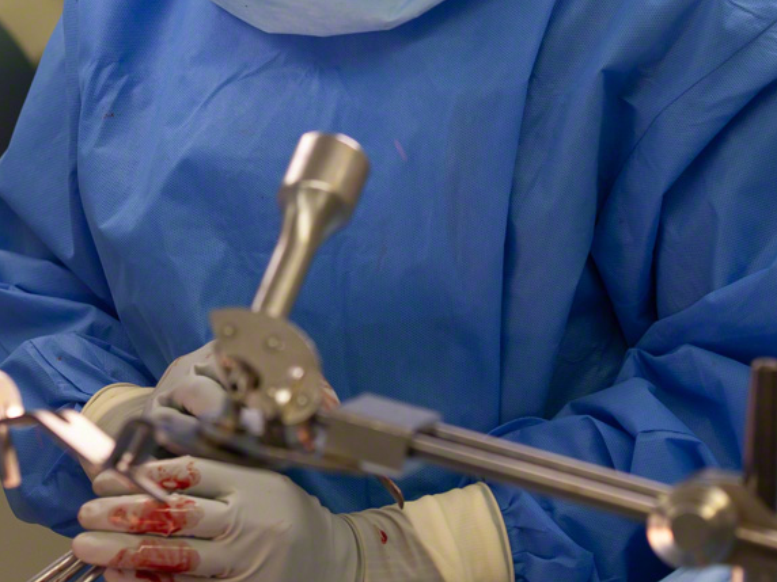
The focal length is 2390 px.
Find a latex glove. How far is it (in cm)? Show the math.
Position in the image: (296, 552)
Edges: (78, 535), (512, 570)
Span in pixels = sqrt((512 - 78)^2 + (570 - 535)^2) = 435 px
Actual span: about 26.1 cm
Depth = focal length * actual span / span in pixels = 2390 * 26.1 / 435 = 143.4 cm
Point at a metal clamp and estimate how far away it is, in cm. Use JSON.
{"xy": [97, 464], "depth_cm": 128.0}
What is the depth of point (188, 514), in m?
1.419
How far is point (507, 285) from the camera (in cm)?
147.8
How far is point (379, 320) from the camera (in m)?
1.480
